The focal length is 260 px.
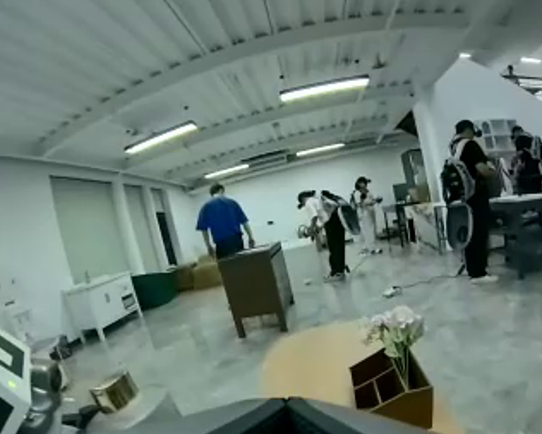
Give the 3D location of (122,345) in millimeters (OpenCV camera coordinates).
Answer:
(-1772, 1423, 2564)

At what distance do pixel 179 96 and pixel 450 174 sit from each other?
3167 mm

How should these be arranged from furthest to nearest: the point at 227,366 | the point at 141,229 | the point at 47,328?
the point at 141,229
the point at 47,328
the point at 227,366

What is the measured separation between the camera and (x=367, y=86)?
12.540 ft

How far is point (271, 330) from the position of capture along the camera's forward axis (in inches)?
84.64

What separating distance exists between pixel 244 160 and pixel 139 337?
340.5 centimetres

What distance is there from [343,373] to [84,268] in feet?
13.668

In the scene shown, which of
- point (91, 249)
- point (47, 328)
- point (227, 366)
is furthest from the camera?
point (91, 249)

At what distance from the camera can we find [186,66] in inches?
101.35

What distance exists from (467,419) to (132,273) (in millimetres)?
4934

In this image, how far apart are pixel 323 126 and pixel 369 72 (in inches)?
57.73

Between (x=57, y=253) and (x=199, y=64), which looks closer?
(x=199, y=64)

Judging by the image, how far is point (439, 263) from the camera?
2.815 meters

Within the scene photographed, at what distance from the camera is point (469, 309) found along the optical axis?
1.544 metres

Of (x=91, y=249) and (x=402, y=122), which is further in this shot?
(x=402, y=122)

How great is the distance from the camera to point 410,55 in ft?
9.739

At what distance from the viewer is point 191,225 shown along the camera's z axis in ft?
15.825

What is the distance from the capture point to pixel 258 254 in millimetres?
2073

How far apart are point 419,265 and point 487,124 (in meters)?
2.659

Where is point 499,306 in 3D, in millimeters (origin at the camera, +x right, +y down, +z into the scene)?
(1684, 574, 1423)

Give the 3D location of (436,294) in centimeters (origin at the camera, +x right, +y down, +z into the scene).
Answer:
(149.1, 64.2, 199.3)

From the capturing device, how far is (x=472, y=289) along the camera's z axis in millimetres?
1858

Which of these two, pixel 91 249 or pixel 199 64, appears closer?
pixel 199 64
